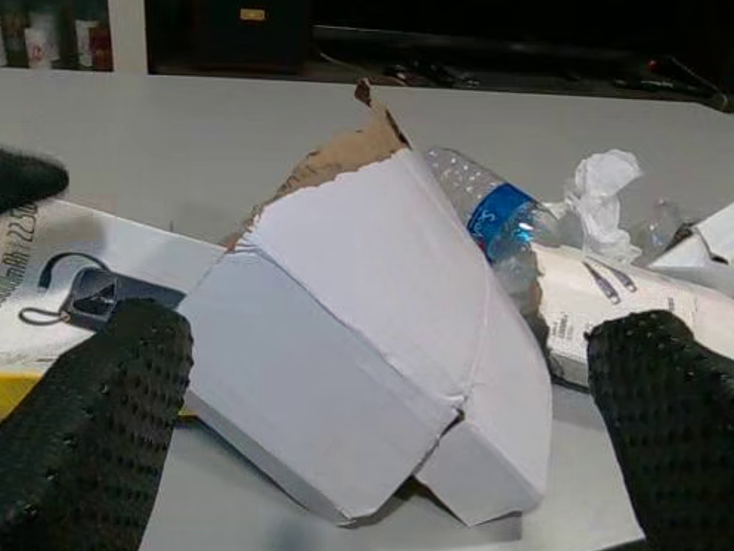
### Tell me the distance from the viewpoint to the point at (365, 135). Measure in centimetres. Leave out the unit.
23.9

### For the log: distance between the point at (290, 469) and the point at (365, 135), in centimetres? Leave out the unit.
13.0

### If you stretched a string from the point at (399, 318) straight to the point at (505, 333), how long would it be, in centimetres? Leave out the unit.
6.9

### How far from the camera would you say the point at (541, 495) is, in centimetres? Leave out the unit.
21.7

